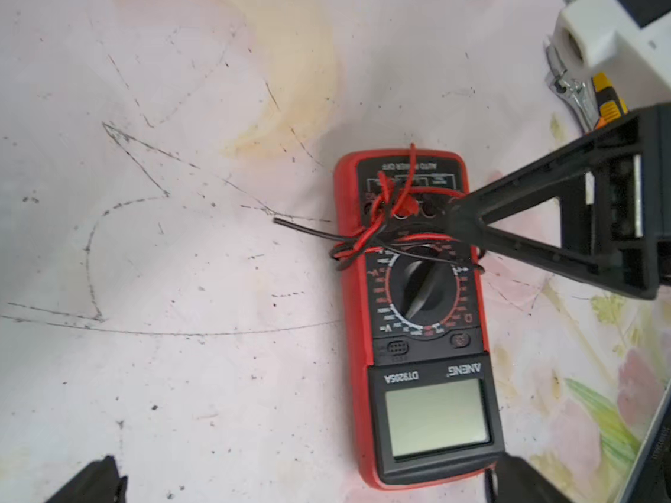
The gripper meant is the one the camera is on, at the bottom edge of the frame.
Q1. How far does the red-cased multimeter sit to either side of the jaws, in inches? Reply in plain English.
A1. Compared with the fingertips, the red-cased multimeter sits off to the side by 2.7 inches to the right.

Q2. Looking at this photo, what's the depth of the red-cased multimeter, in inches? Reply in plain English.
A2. From the viewpoint of this photo, the red-cased multimeter is 8.8 inches away.

